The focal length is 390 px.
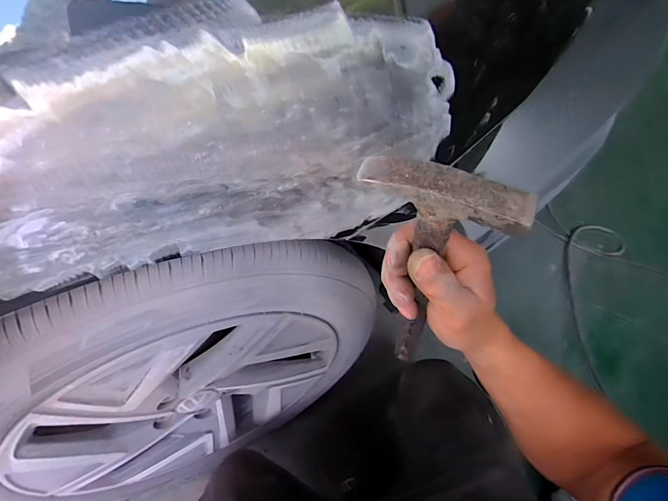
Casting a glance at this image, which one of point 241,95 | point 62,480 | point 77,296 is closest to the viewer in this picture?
point 241,95

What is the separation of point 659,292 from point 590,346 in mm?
200

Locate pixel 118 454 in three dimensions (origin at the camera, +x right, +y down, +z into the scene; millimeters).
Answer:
(-319, 301, 580)

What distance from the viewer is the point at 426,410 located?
75.9cm

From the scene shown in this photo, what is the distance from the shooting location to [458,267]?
0.906 feet

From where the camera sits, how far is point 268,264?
16.58 inches

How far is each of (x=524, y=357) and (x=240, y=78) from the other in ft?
1.02

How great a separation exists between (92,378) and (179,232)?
0.781 ft

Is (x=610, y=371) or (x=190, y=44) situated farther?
(x=610, y=371)

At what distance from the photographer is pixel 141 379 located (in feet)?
1.48

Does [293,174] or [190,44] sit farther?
[293,174]

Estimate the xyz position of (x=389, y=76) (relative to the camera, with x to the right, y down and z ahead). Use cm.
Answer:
(4.2, -13.0, 29.3)

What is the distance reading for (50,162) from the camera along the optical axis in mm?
211

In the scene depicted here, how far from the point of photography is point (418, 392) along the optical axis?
82.3 centimetres

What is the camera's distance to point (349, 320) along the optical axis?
24.67 inches

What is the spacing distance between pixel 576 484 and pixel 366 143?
14.46 inches

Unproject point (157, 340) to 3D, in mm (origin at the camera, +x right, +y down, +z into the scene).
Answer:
(-183, 93, 408)

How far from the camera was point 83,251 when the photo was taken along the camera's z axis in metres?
0.26

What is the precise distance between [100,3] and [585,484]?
50.8 cm

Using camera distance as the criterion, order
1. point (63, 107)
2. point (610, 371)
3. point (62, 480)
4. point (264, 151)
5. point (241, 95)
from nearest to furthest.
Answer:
point (63, 107), point (241, 95), point (264, 151), point (62, 480), point (610, 371)

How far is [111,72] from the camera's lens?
20.3cm

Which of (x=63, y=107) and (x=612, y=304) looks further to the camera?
(x=612, y=304)

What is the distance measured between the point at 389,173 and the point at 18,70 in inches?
7.52
